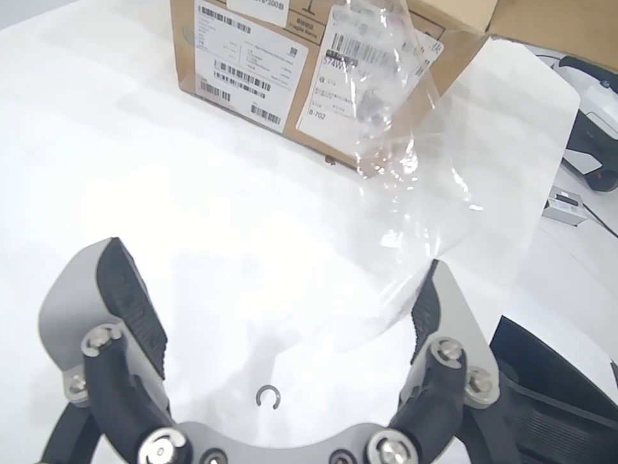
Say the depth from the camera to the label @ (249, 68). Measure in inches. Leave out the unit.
11.0
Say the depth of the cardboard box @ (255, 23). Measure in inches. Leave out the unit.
9.6
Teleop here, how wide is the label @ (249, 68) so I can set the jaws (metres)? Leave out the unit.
0.103
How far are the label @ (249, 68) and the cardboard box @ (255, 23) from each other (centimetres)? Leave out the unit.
4.2
